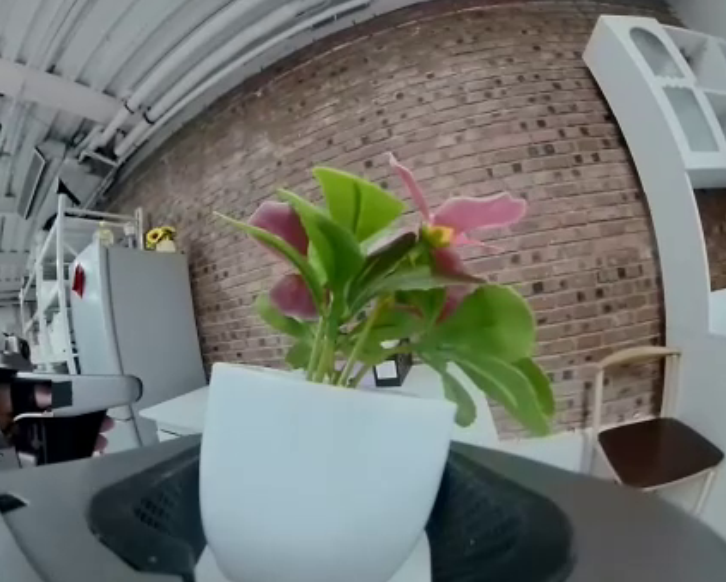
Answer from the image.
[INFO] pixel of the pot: (323, 469)
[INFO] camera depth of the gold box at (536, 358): no gold box in this image
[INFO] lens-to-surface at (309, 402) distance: 6.1 cm
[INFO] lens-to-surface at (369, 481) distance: 5.9 cm
